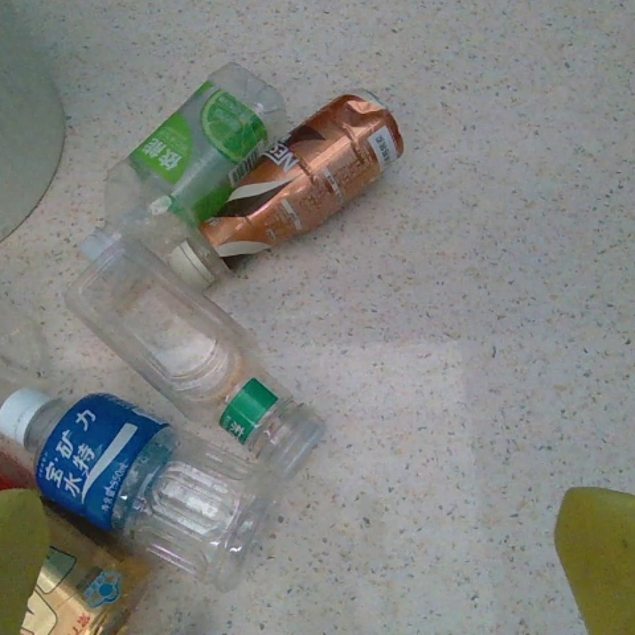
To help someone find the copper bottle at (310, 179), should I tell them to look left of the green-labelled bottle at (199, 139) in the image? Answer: No.
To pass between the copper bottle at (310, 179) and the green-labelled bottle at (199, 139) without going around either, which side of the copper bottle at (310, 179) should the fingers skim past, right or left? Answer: Left.
